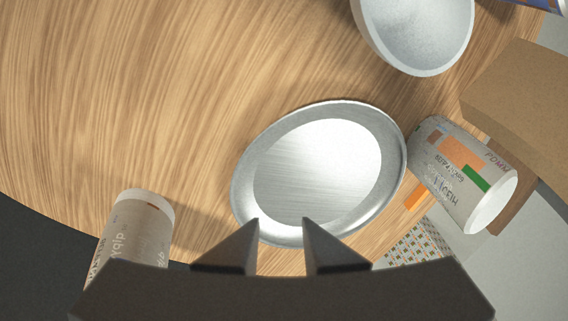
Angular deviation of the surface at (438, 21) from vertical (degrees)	38
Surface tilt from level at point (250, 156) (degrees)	30
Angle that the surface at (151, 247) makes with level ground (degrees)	90
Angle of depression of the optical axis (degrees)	54
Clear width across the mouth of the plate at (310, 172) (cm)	17
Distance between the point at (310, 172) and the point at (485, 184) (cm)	15
